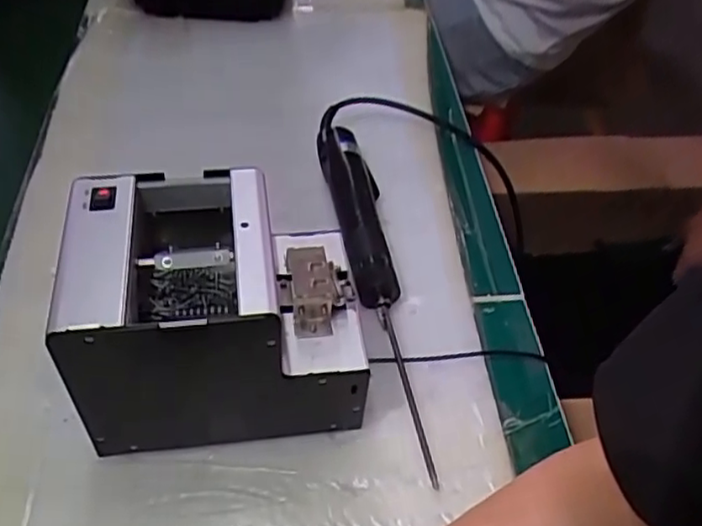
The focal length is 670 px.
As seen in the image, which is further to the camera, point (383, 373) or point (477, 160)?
point (477, 160)

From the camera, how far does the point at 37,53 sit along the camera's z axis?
0.86m

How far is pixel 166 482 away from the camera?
43.8 centimetres

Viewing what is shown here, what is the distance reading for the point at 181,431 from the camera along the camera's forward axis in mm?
428

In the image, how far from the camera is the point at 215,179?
1.412ft

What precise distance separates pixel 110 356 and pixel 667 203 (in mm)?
1052

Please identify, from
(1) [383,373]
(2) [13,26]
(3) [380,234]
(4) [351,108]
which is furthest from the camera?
(2) [13,26]

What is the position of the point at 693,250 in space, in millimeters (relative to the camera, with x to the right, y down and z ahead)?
(529, -19, 1050)

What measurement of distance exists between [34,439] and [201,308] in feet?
0.48

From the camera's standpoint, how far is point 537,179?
1.23 m

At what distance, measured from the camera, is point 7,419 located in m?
0.46

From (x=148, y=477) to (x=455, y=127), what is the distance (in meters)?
0.46

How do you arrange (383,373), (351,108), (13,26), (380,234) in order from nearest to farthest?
(383,373) < (380,234) < (351,108) < (13,26)

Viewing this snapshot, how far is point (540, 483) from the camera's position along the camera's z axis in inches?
15.69

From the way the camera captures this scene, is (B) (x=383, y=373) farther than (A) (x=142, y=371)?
Yes

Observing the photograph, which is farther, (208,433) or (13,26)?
(13,26)

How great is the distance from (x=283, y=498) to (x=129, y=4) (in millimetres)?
673

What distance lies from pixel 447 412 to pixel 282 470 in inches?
4.87

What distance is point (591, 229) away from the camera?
1.21 m

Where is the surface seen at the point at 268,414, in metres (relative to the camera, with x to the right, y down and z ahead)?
(-0.053, 0.098, 0.430)

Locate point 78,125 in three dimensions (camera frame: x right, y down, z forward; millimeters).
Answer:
(-313, -158, 753)

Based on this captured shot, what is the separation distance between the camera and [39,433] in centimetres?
45.1

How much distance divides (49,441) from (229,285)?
0.16 m
